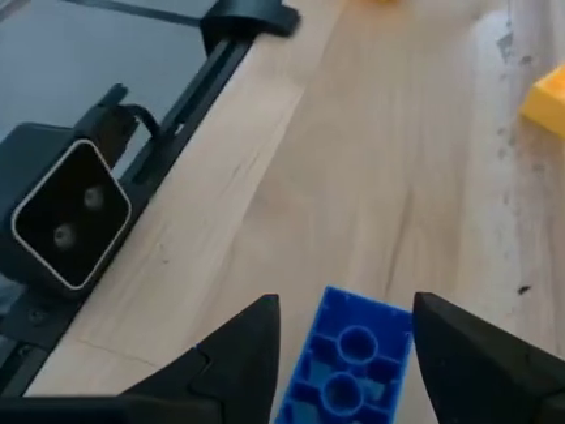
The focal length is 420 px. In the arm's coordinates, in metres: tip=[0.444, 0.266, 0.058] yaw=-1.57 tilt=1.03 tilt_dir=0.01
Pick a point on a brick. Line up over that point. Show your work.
Brick: at (345, 376)
Going straight down, the gripper lands at: (340, 353)
Gap right in the image ~ 0.001 m
Gap up in the image ~ -0.008 m
Image right, in the arm's axes = (cos(yaw), sin(yaw)) = (cos(-1.57), sin(-1.57)) = (0.001, -1.000)
Image up, in the arm's axes = (-sin(yaw), cos(yaw)) = (1.000, 0.001)
Move = gap right * image right + gap up * image up = 0.001 * (0.001, -1.000) + (-0.008) * (1.000, 0.001) = (-0.008, -0.001) m
Goal = tip + move = (0.444, 0.266) + (-0.008, -0.001) = (0.436, 0.265) m
Length of the move = sqrt((-0.008)**2 + (-0.001)**2) = 0.008 m
Lined up before the move (within 0.02 m)? 0.008 < 0.02, so yes
